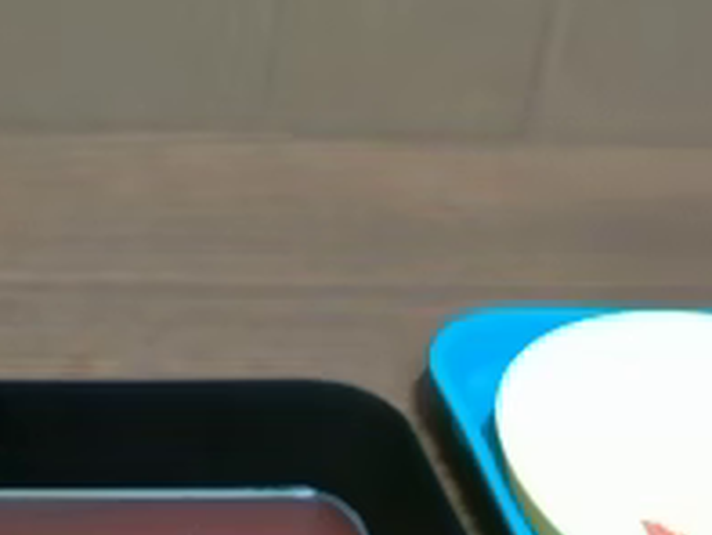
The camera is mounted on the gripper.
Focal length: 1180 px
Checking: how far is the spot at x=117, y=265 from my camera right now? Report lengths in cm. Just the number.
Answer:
48.5
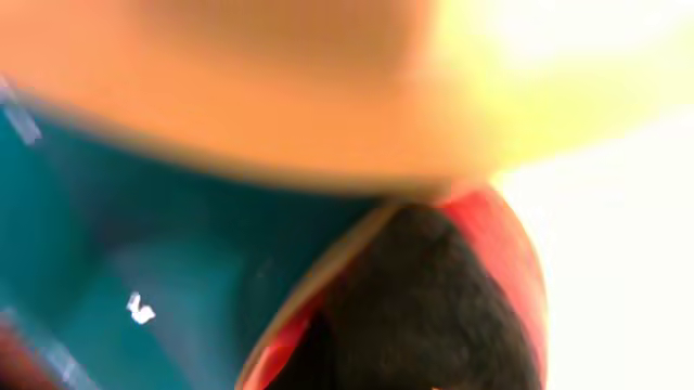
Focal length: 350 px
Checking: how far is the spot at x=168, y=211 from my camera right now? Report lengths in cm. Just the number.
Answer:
8.1
